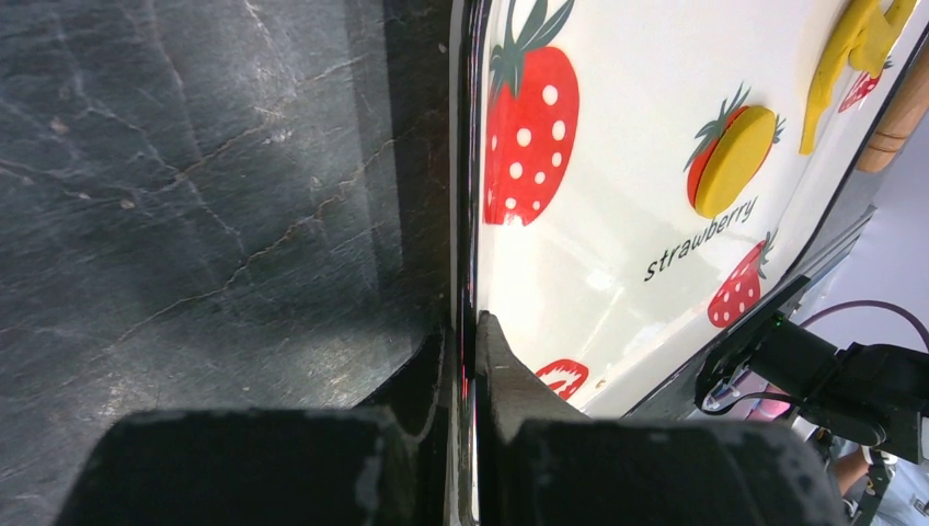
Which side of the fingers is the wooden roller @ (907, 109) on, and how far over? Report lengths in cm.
30.2 cm right
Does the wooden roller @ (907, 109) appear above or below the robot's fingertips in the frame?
above
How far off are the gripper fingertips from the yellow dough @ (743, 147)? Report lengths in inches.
6.0 in
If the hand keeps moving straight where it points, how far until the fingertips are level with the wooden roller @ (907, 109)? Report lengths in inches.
8.1 in
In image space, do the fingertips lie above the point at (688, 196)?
no
